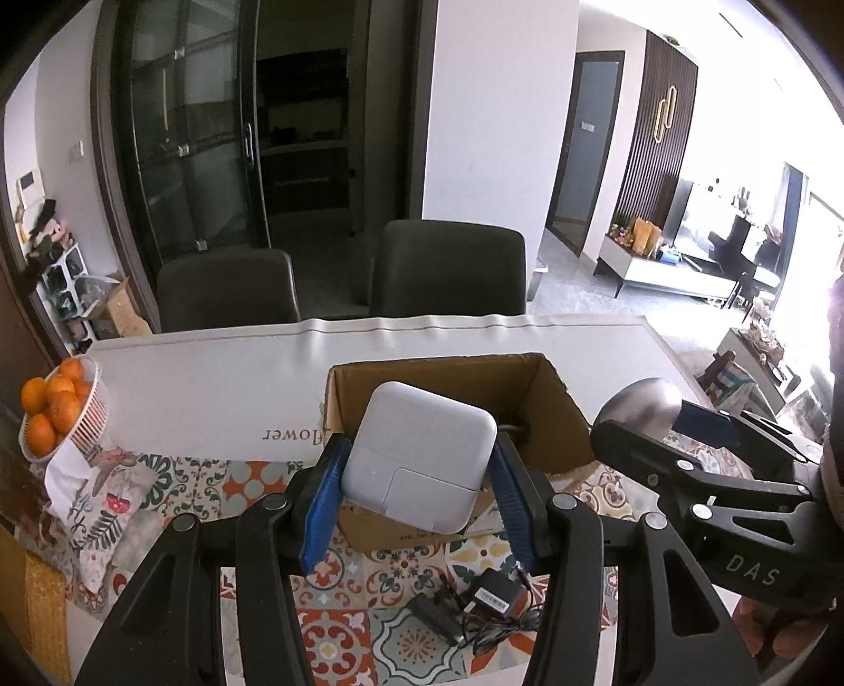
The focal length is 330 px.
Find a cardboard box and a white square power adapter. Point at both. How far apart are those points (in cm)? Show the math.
Cardboard box: pixel (520, 389), depth ≈ 37.9 cm
White square power adapter: pixel (420, 451), depth ≈ 9.9 cm
Difference in the image plane ≈ 12.3 cm
Depth difference = 37.9 - 9.9 = 28.0 cm
Straight-line distance = √(difference in the image plane² + depth difference²) = √(12.3² + 28.0²) = 30.6 cm
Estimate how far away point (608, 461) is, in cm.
11.4
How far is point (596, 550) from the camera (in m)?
0.056
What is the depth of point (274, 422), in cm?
43.5
